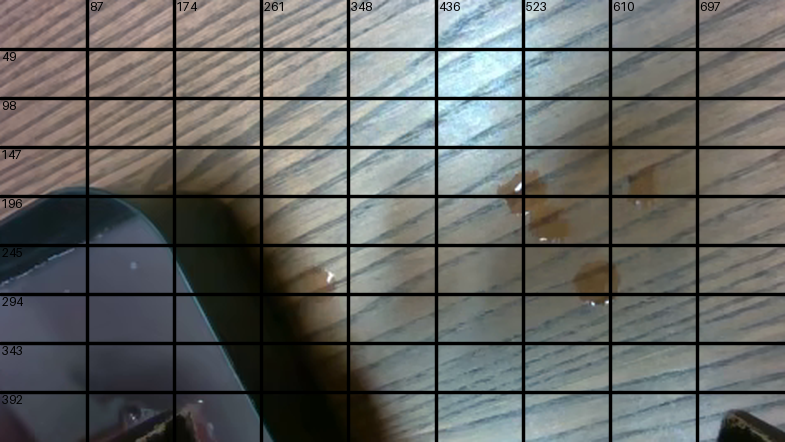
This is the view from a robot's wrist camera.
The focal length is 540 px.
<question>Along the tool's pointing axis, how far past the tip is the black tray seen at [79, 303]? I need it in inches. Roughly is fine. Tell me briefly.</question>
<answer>Roughly 4 in.</answer>
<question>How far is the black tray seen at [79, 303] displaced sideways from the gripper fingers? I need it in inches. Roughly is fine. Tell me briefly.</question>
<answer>Probably 5 in left.</answer>
